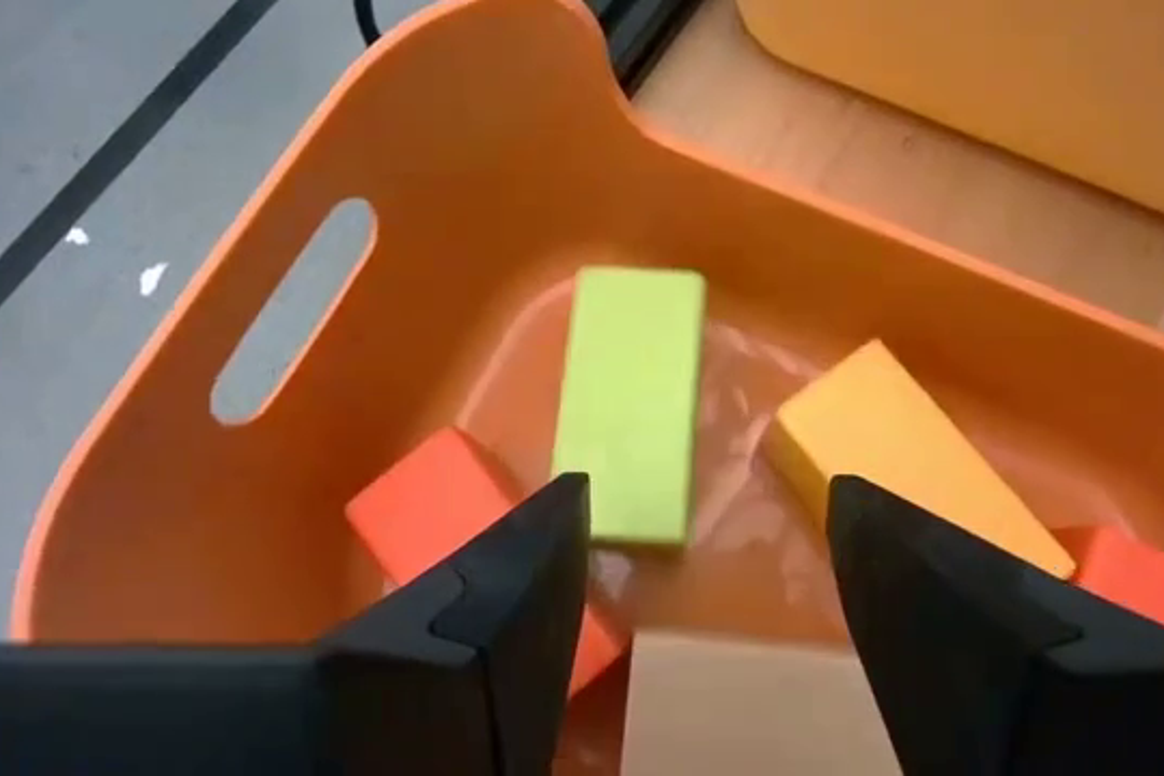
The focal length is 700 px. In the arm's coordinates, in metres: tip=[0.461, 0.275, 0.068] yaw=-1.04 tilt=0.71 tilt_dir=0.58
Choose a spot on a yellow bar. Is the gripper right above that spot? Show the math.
Yellow bar: pixel (910, 453)
Going straight down, the gripper lands at: (700, 567)
Gap right in the picture: about 0.043 m
Gap up in the picture: about 0.019 m
Picture right, in the arm's axes = (cos(yaw), sin(yaw)) = (cos(-1.04), sin(-1.04)) = (0.506, -0.862)
Picture up, in the arm's axes = (-sin(yaw), cos(yaw)) = (0.862, 0.506)
Move = gap right * picture right + gap up * picture up = 0.043 * (0.506, -0.862) + 0.019 * (0.862, 0.506) = (0.038, -0.027) m
Target = tip + move = (0.461, 0.275) + (0.038, -0.027) = (0.499, 0.248) m
Length of the move = sqrt(0.038^2 + (-0.027)^2) = 0.047 m
Lined up (within 0.02 m)? 0.047 >= 0.02, so no
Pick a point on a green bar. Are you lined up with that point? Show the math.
Green bar: pixel (630, 402)
Going straight down, the gripper lands at: (700, 567)
Gap right in the picture: about -0.015 m
Gap up in the picture: about 0.030 m
Picture right, in the arm's axes = (cos(yaw), sin(yaw)) = (cos(-1.04), sin(-1.04)) = (0.506, -0.862)
Picture up, in the arm's axes = (-sin(yaw), cos(yaw)) = (0.862, 0.506)
Move = gap right * picture right + gap up * picture up = -0.015 * (0.506, -0.862) + 0.030 * (0.862, 0.506) = (0.018, 0.028) m
Target = tip + move = (0.461, 0.275) + (0.018, 0.028) = (0.479, 0.303) m
Length of the move = sqrt(0.018^2 + 0.028^2) = 0.033 m
Lined up (within 0.02 m)? 0.033 >= 0.02, so no
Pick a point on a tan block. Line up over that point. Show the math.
Tan block: pixel (716, 701)
Going straight down, the gripper lands at: (700, 567)
Gap right in the picture: about 0.002 m
Gap up in the picture: about -0.029 m
Picture right, in the arm's axes = (cos(yaw), sin(yaw)) = (cos(-1.04), sin(-1.04)) = (0.506, -0.862)
Picture up, in the arm's axes = (-sin(yaw), cos(yaw)) = (0.862, 0.506)
Move = gap right * picture right + gap up * picture up = 0.002 * (0.506, -0.862) + (-0.029) * (0.862, 0.506) = (-0.024, -0.016) m
Target = tip + move = (0.461, 0.275) + (-0.024, -0.016) = (0.437, 0.259) m
Length of the move = sqrt((-0.024)^2 + (-0.016)^2) = 0.029 m
Lined up before moving (within 0.02 m)? 0.029 >= 0.02, so no
